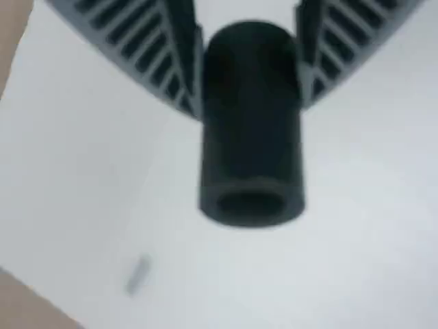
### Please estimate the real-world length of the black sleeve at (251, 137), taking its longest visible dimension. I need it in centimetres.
7.7cm.

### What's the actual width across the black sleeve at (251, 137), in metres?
Roughly 0.035m.

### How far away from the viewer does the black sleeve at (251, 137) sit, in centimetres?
I'd say 10.1cm.

